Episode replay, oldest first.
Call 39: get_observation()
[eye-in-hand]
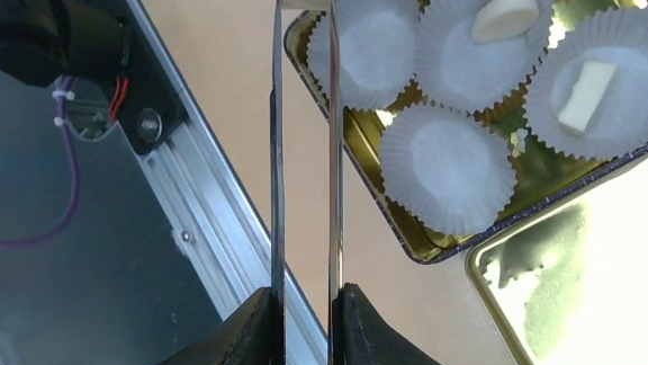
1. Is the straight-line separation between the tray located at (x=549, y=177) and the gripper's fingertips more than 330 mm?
no
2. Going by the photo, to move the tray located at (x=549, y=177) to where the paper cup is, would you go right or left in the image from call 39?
left
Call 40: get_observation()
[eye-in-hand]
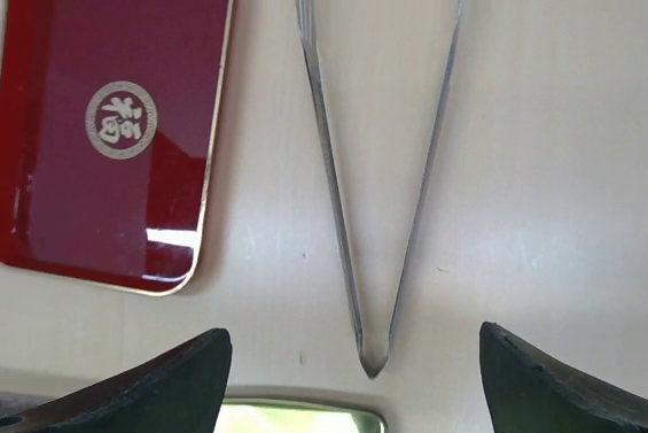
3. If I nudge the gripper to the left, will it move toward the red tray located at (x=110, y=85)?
yes
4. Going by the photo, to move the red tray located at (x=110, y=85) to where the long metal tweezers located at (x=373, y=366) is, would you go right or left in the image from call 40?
right
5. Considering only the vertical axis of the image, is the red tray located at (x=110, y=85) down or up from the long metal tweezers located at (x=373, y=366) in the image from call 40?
up
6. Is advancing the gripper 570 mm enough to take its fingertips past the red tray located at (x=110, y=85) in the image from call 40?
yes
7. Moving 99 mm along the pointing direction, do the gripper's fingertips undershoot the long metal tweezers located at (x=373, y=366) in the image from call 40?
no
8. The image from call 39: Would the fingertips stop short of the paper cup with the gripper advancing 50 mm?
yes
